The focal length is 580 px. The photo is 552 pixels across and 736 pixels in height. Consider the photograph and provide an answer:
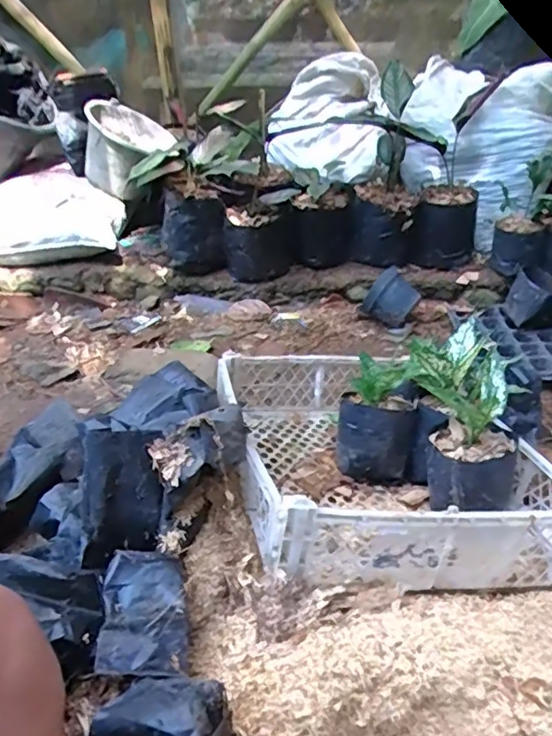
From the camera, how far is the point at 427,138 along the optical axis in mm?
1369

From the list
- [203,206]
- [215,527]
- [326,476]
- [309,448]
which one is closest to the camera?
[215,527]

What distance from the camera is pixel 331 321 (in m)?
1.398

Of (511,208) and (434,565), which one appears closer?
(434,565)

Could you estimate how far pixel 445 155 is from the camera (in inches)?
54.38

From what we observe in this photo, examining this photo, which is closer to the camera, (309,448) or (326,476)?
(326,476)

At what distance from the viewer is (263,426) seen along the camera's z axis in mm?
1038

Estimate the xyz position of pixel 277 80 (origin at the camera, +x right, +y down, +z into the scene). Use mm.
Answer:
(4, -930, 1881)

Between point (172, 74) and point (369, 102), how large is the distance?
1.968 feet

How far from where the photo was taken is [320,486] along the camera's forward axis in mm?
849

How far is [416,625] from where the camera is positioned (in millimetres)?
595

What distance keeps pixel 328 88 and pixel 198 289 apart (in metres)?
0.689

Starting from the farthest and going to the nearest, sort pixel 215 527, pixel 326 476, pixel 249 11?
pixel 249 11 → pixel 326 476 → pixel 215 527

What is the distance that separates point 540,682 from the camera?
53.9 cm

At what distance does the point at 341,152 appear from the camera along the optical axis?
5.208 feet

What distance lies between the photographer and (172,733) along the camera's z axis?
0.514 meters

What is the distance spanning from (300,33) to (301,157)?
49.16 inches

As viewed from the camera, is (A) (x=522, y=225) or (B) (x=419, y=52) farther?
(B) (x=419, y=52)

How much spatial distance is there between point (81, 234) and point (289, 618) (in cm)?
114.6

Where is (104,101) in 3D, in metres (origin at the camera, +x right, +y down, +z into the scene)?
(-0.443, -0.690, 1.504)

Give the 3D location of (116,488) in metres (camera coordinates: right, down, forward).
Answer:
(-0.184, 0.139, 0.669)

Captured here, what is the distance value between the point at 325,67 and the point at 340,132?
20.3 centimetres

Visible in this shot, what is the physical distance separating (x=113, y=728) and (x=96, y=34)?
2.035 metres
